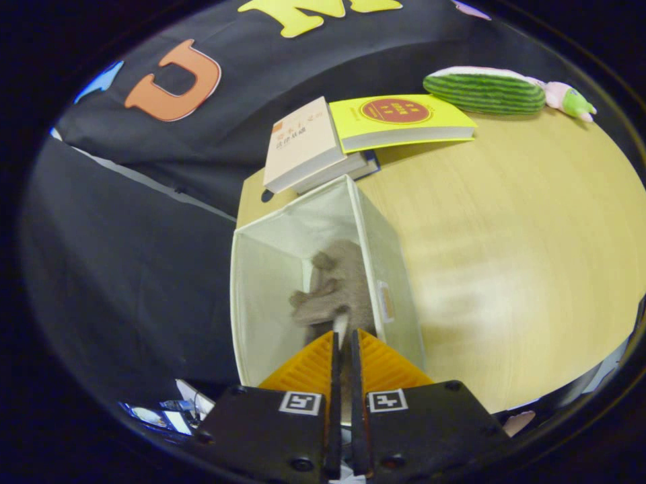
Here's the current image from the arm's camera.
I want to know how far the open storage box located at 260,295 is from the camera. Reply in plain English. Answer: The open storage box located at 260,295 sits about 29.2 centimetres away.
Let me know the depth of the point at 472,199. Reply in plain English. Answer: 28.9 centimetres, roughly.
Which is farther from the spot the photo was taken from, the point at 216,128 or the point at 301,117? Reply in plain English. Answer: The farther one is the point at 216,128.
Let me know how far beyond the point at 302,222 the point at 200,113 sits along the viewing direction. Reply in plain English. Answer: 16.9 centimetres more distance.
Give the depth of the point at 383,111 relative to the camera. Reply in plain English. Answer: It's roughly 33.9 centimetres from the lens.
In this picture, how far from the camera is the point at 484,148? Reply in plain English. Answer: Around 30.0 centimetres.
